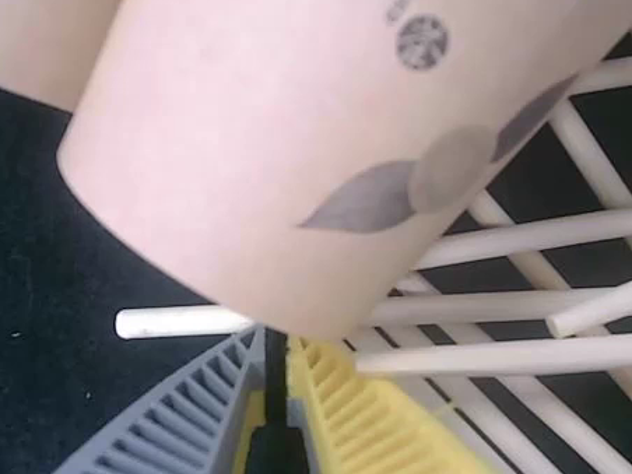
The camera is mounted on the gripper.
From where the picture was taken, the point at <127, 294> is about fourteen centimetres away.
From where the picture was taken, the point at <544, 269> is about twelve centimetres away.
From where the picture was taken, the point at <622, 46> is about thirteen centimetres away.
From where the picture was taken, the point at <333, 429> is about ten centimetres away.
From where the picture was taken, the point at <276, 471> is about fourteen centimetres away.
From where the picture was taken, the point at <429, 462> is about nine centimetres away.
